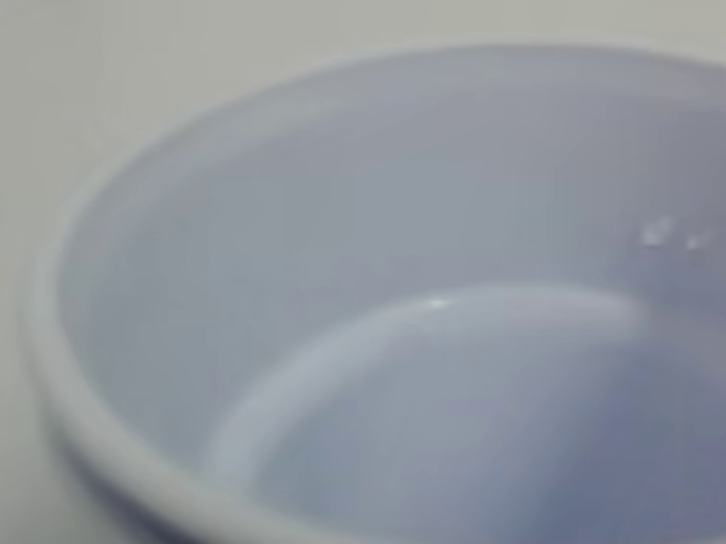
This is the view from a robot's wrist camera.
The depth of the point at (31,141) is 26.9 cm.
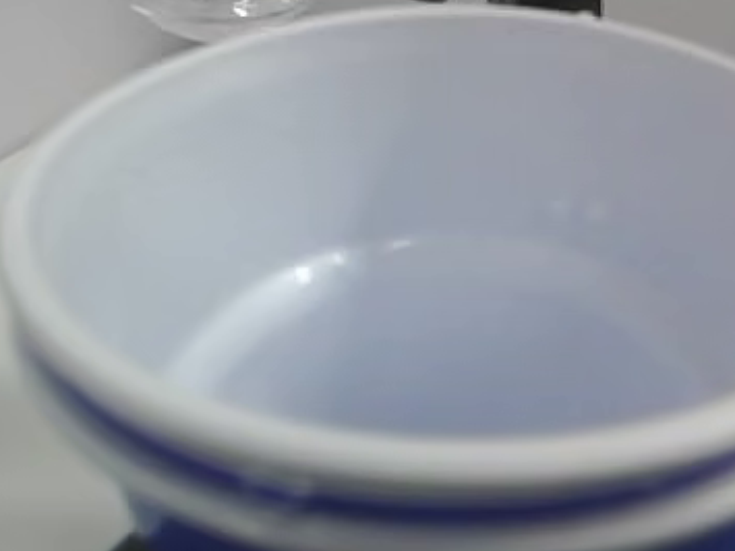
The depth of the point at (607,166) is 10.9 cm.
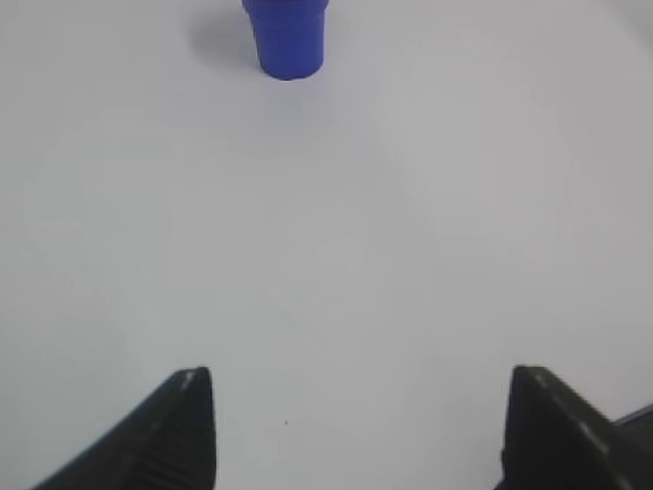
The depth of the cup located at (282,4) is 44.2 cm.
